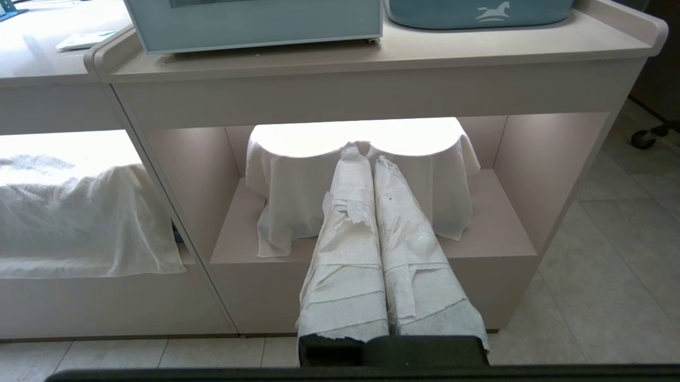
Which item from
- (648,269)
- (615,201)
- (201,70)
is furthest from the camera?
(615,201)

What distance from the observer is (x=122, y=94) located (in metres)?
0.56

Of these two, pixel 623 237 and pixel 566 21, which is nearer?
pixel 566 21

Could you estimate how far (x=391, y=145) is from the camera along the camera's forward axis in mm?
773

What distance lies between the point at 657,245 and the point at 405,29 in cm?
140.8

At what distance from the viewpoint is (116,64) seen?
55.3 cm

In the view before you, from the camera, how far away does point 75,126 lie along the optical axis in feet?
1.99

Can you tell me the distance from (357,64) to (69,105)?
0.49m

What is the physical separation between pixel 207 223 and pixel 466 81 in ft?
2.23

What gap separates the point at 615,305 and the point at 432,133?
959mm

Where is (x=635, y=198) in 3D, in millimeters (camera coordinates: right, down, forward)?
(1297, 30, 1501)

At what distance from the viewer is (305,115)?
586 millimetres

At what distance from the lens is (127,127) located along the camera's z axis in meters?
0.61

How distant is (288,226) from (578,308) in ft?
3.36

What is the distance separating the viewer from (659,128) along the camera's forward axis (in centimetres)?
166.4

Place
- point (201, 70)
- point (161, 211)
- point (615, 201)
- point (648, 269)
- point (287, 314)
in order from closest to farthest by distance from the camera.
point (201, 70) → point (161, 211) → point (287, 314) → point (648, 269) → point (615, 201)

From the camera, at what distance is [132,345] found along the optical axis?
3.731ft

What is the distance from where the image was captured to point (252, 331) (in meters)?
1.10

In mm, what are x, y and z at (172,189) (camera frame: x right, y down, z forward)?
(-352, -5, 720)

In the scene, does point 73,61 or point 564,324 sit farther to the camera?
point 564,324

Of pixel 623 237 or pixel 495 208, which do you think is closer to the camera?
pixel 495 208

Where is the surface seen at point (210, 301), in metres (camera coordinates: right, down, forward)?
(-0.374, 0.313, 0.986)

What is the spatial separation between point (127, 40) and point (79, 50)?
0.371ft
